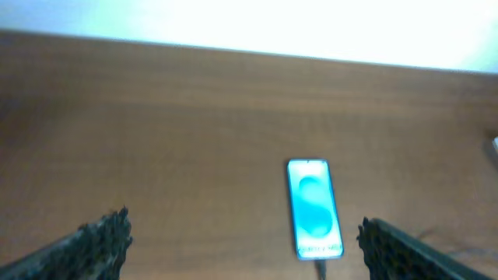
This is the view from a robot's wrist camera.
The phone lies to the gripper's right.
